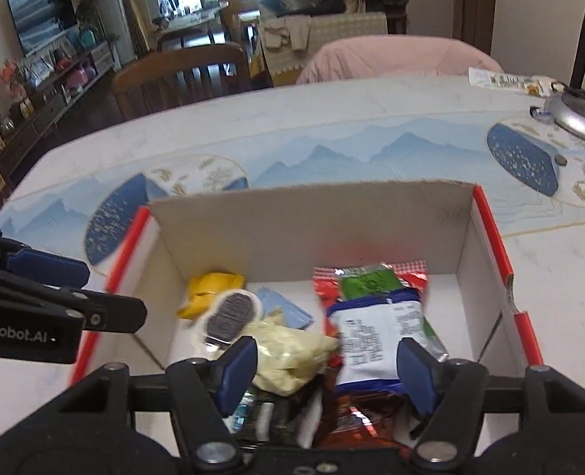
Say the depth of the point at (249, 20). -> approx. 382.0 centimetres
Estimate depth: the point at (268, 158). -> approx. 52.8 centimetres
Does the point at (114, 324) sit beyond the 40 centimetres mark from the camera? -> no
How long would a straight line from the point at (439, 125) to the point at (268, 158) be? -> approx. 27.0 centimetres
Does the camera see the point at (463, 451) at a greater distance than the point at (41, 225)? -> no
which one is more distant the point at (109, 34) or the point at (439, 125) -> the point at (109, 34)
